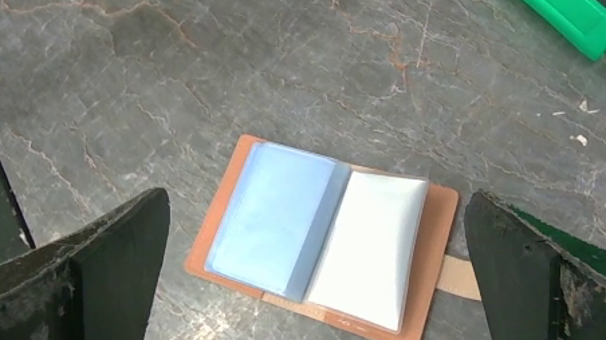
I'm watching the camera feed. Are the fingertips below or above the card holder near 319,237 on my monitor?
above
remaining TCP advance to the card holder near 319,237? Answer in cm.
approx. 8.5 cm
